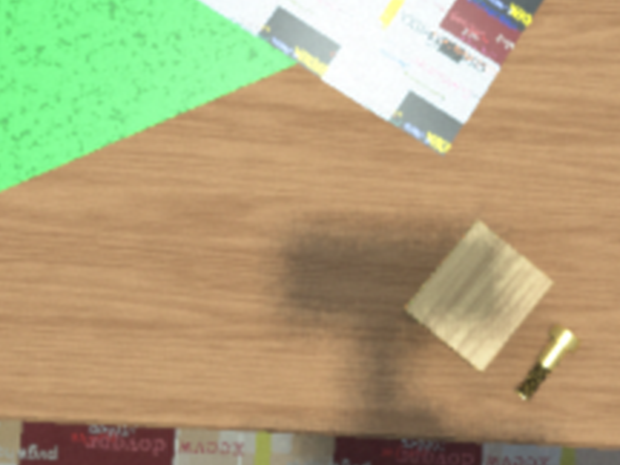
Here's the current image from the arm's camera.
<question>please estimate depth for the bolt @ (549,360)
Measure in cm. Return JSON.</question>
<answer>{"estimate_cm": 40.3}</answer>
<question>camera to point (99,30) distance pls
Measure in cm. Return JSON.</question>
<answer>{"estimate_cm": 43.3}</answer>
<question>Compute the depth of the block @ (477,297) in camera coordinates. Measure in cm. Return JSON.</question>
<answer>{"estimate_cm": 37.4}</answer>
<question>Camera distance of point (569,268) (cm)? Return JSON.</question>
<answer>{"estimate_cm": 41.5}</answer>
